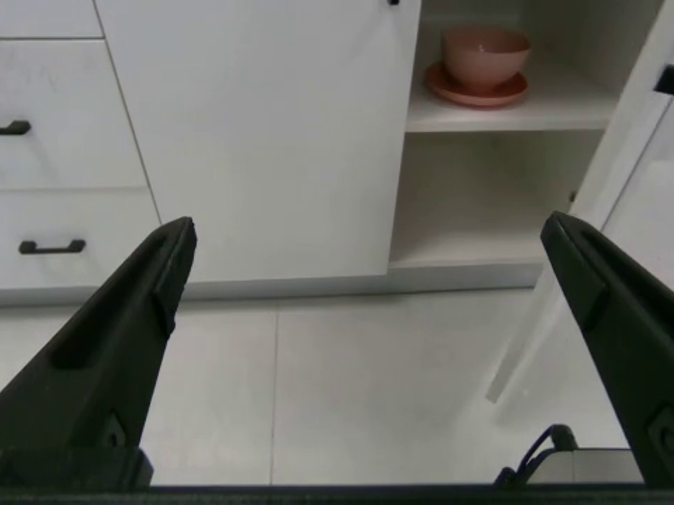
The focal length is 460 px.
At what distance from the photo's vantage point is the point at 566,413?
31.57 inches

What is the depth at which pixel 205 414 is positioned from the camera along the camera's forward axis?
0.786m

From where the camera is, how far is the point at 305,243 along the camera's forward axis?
801 mm

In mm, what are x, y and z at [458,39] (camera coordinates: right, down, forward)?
(213, -374, 811)

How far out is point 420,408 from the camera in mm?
801

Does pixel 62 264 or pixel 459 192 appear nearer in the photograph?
pixel 62 264

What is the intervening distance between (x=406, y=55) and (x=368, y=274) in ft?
1.299

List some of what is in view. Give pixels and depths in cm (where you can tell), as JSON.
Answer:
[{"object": "pink plate", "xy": [479, 98], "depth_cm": 73.3}, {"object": "pink bowl", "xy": [485, 52]}]

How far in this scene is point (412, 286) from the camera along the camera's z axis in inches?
38.66

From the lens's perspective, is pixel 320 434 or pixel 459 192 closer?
pixel 320 434

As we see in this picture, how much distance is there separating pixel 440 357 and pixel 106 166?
65.7cm

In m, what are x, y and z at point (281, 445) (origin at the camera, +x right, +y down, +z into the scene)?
(-0.091, 0.317, 0.752)

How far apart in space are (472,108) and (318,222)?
12.22 inches

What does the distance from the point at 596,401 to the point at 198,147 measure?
80.2cm

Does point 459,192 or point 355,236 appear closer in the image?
point 355,236

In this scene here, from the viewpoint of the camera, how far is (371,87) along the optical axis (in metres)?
0.635

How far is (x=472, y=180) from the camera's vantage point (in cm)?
105.0

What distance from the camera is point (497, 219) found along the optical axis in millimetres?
974
